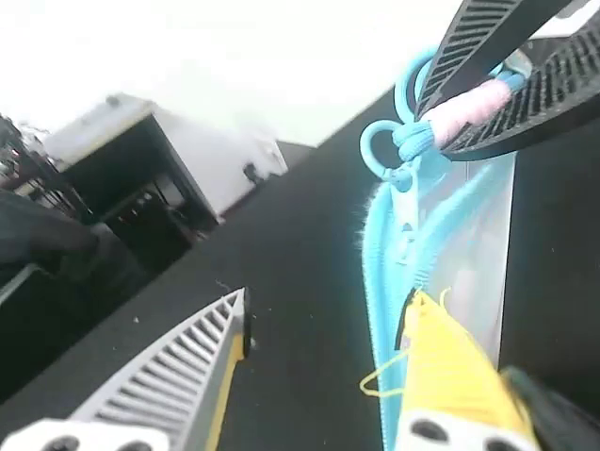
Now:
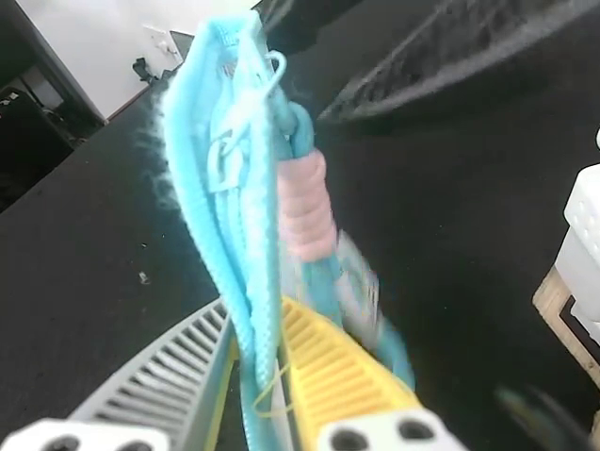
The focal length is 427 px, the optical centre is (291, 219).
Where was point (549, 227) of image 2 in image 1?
out of view
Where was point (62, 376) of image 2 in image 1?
hidden
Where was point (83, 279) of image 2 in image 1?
hidden
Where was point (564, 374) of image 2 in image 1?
out of view
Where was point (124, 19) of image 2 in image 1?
[240, 134]
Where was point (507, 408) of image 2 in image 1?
out of view
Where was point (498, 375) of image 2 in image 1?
out of view
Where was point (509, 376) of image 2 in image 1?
out of view
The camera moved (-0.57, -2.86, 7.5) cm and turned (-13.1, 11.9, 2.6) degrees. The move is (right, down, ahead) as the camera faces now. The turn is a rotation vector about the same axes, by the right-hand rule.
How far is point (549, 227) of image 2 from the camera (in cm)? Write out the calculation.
Match in image 1: out of view, so can't triangulate
Depth ≈ 30.2 cm
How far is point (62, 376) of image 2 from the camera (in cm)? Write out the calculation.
Match in image 1: hidden, so can't triangulate
Depth ≈ 35.6 cm
